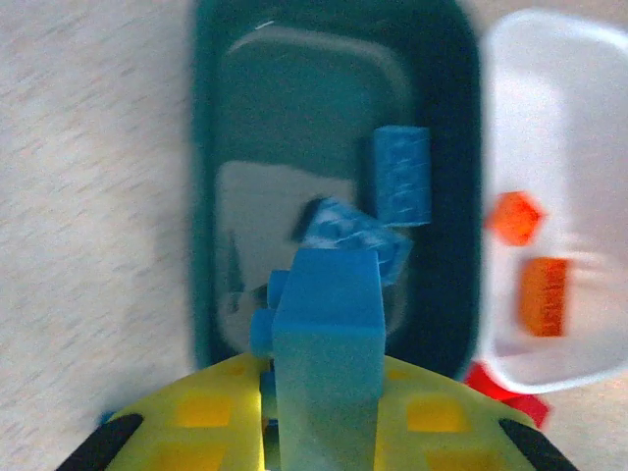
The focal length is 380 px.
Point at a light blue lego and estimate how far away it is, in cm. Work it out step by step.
Location: (399, 146)
Edges: (401, 125), (403, 225)
Span in pixels = sqrt((403 - 401)^2 + (225 - 125)^2) = 100 px
True span: about 6.6 cm
Depth = focal length * true span / span in pixels = 380 * 6.6 / 100 = 25.1 cm
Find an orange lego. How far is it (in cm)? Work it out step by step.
Location: (515, 218)
Edges: (504, 240), (528, 196)
Span in pixels = sqrt((528 - 504)^2 + (240 - 196)^2) = 50 px
True span: about 3.8 cm
Depth = focal length * true span / span in pixels = 380 * 3.8 / 50 = 28.9 cm
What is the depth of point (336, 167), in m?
0.26
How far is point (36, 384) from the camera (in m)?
0.21
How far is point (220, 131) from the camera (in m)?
0.23
